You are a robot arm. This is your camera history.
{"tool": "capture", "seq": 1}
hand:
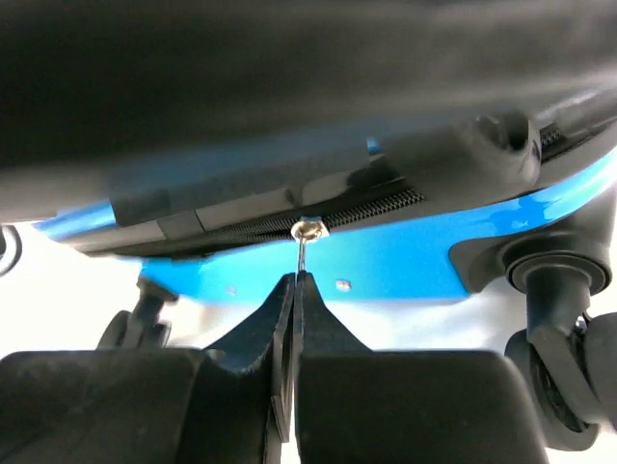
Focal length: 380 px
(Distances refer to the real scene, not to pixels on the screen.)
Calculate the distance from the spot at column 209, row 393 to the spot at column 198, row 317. Roughly 34.2 centimeters in a straight line.
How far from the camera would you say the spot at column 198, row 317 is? That's 36.3 centimeters.
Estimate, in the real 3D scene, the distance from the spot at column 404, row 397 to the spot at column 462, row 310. Just about 22.9 centimeters.
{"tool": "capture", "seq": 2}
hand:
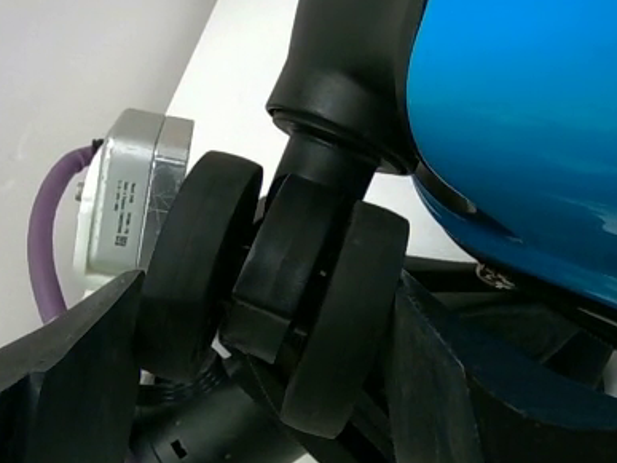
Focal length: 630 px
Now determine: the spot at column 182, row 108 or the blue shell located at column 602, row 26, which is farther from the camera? My answer is the spot at column 182, row 108.
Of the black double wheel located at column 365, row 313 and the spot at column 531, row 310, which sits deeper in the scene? Probably the spot at column 531, row 310.
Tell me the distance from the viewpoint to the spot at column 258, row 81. Somewhere near 61.2 centimeters.
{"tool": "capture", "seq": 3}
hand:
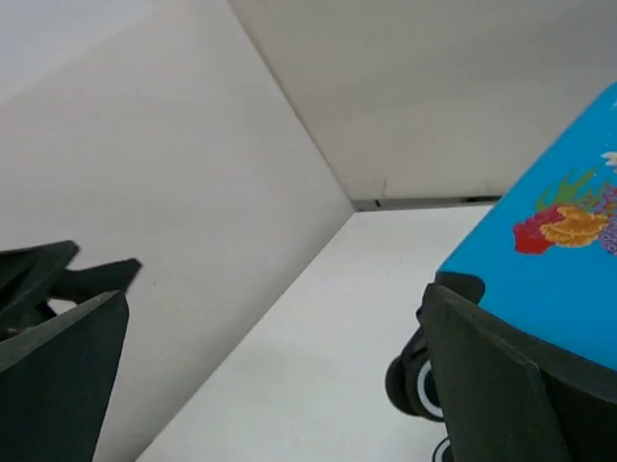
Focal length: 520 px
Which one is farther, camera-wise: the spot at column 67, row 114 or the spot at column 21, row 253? It would be the spot at column 67, row 114.
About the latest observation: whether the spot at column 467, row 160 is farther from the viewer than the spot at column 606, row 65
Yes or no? Yes.
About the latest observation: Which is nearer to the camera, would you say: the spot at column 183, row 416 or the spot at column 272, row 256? The spot at column 183, row 416, it seems.
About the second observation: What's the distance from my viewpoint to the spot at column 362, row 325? It's 13.2 centimeters away.
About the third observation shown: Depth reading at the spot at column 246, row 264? It's 101.3 centimeters away.
